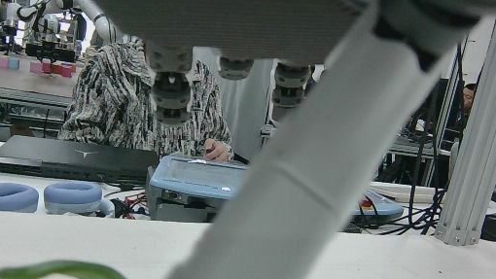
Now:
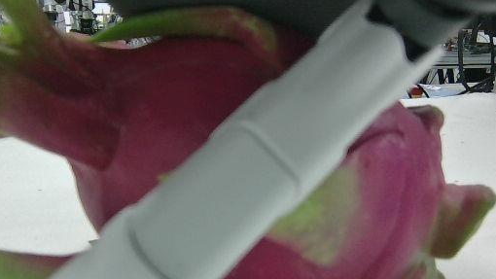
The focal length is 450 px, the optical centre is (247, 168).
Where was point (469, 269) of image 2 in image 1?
out of view
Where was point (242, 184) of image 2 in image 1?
out of view
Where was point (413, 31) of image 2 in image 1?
on the gripper
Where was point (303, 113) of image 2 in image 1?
out of view
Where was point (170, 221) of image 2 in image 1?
out of view
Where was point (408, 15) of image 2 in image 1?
on the gripper
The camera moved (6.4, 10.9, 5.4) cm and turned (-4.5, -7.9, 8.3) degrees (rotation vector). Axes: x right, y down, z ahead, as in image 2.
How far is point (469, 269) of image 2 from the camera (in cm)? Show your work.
In image 1: out of view, so can't triangulate
Depth ~ 19.3 cm
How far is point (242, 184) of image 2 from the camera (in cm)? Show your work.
In image 1: out of view, so can't triangulate
Depth ~ 6.9 cm
